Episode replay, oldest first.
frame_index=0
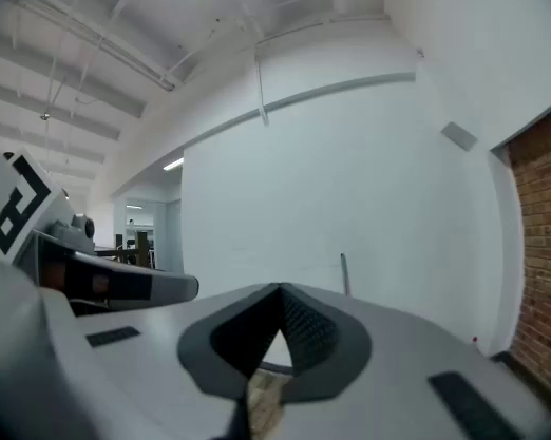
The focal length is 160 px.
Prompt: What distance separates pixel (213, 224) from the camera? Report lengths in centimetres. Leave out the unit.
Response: 125.6

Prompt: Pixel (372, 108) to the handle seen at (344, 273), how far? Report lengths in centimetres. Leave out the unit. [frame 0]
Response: 107.3

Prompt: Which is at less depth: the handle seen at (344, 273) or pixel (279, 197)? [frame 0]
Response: handle seen at (344, 273)

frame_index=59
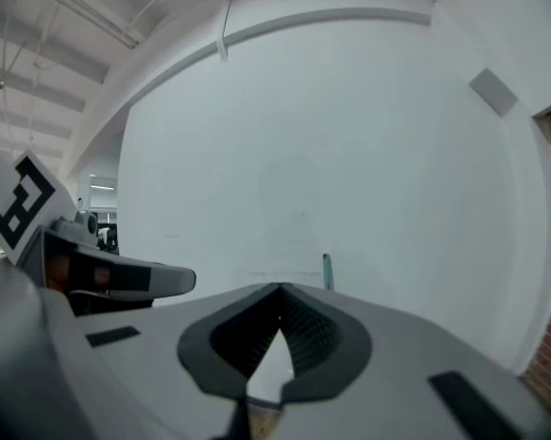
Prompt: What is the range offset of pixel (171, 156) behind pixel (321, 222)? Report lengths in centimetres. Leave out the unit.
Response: 19.0

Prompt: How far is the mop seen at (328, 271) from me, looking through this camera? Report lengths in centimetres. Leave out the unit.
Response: 50.5

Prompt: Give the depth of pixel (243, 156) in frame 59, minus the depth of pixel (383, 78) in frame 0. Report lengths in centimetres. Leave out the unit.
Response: -13.4

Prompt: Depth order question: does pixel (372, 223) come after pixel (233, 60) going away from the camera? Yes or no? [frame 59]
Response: no

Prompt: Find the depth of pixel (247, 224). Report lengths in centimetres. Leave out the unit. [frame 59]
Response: 58.8

